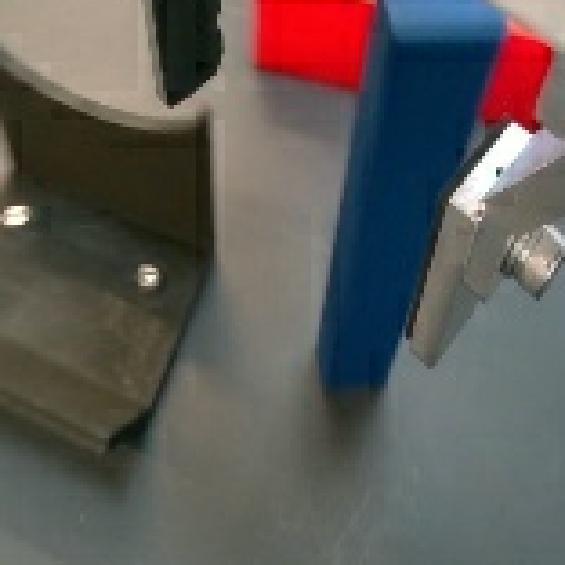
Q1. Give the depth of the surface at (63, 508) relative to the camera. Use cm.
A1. 23.4

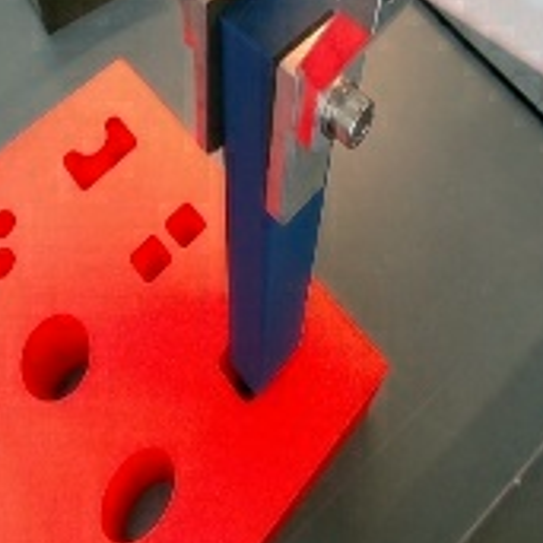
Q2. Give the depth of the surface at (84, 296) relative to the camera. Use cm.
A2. 25.6

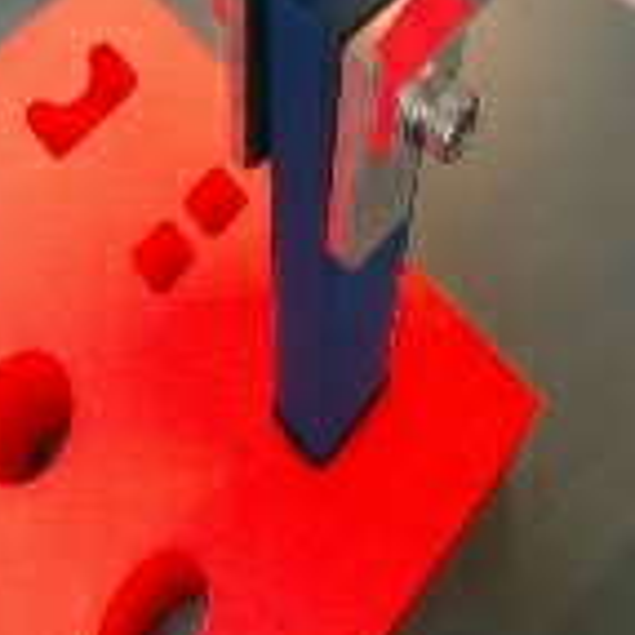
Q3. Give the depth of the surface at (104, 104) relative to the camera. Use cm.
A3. 27.9

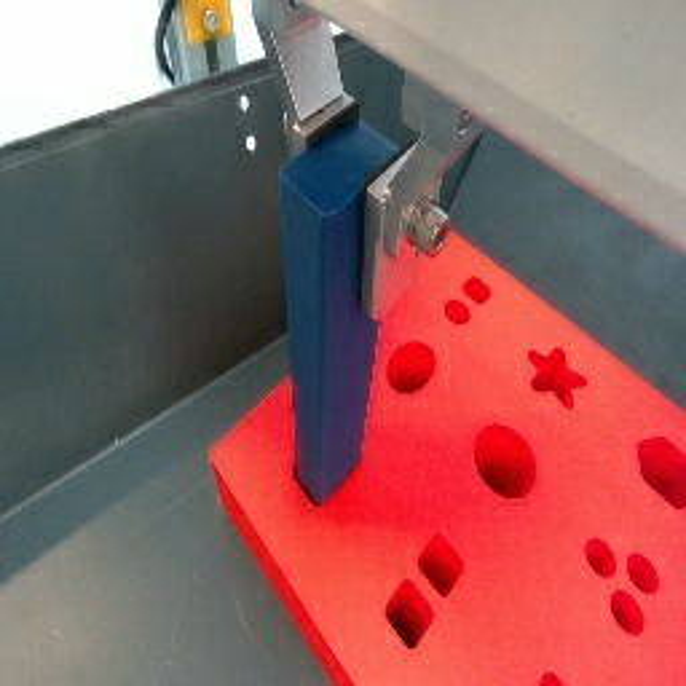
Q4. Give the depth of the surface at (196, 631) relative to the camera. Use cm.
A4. 23.2

